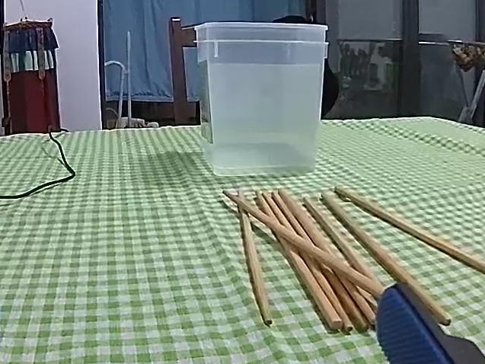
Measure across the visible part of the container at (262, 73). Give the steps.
Physical span ≈ 14.4 cm
Opposite edges: (200, 99), (322, 94)
Span in the image = √((322 − 200)² + (99 − 94)²) = 122 px
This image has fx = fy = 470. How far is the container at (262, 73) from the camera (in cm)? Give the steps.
Distance = focal length × physical span ÷ span in the image = 470 × 14.4 ÷ 122 = 55.5 cm
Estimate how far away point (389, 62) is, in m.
2.408
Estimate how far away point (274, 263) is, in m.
0.321
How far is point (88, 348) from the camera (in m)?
0.225
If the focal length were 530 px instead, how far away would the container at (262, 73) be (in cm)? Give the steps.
Distance = focal length × physical span ÷ span in the image = 530 × 14.4 ÷ 122 = 62.6 cm
